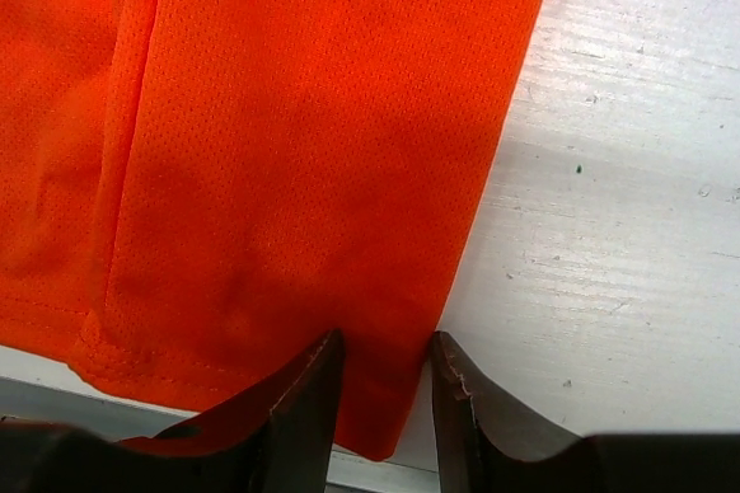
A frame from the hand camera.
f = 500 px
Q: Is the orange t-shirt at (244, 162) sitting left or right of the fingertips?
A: Left.
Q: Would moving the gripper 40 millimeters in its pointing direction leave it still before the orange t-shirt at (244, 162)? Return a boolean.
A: False
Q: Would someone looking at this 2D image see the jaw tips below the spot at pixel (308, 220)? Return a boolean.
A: True.
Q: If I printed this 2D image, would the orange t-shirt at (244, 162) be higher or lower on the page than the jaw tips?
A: Higher.
